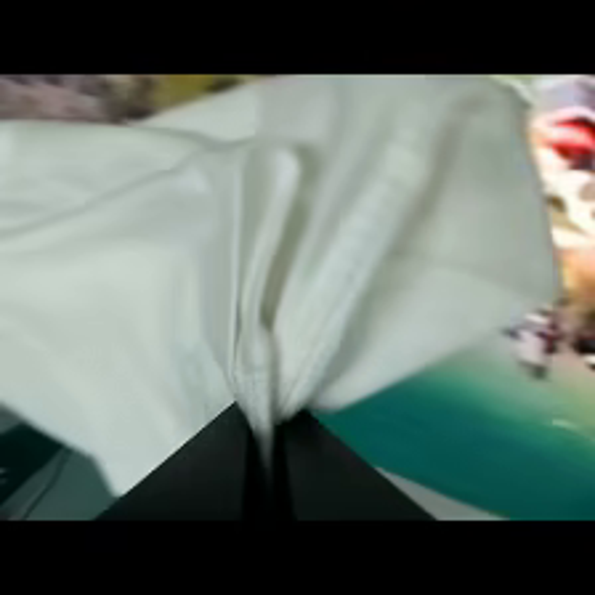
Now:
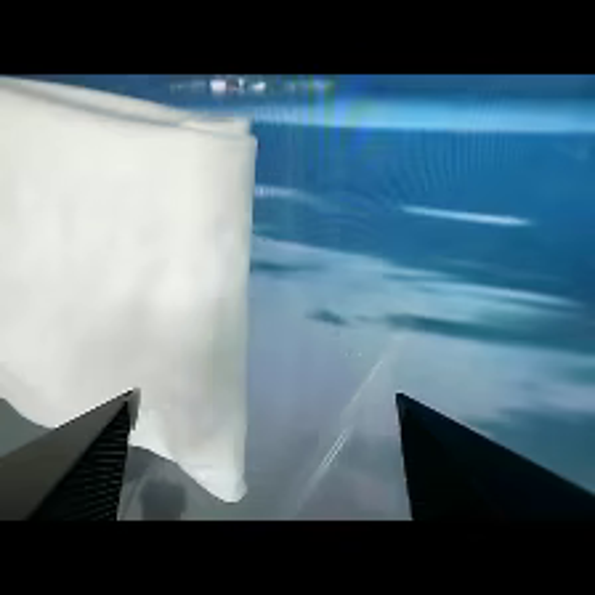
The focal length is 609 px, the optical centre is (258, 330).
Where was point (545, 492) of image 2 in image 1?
on the gripper
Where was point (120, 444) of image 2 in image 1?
on the gripper
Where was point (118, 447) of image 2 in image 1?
on the gripper
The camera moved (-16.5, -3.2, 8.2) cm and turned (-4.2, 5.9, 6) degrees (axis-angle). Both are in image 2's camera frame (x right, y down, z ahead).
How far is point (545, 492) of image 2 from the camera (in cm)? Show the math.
Match in image 1: it moves with the camera, so can't triangulate
Depth ~ 13.4 cm
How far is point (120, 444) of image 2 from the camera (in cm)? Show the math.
Match in image 1: it moves with the camera, so can't triangulate
Depth ~ 17.7 cm
